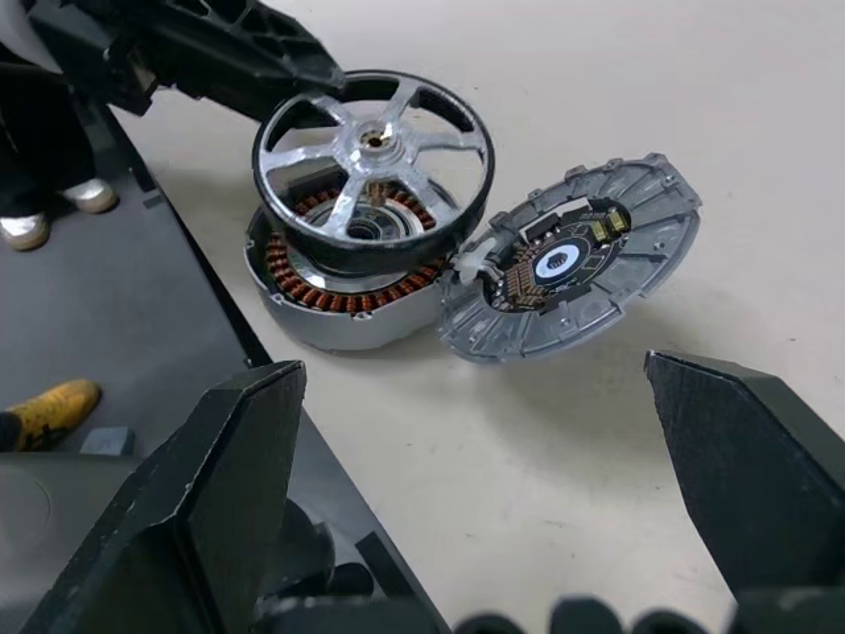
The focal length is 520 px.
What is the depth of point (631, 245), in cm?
14.6
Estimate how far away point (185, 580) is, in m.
0.060
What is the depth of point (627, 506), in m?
0.177
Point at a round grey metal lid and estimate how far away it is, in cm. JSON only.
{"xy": [549, 278], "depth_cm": 16.8}
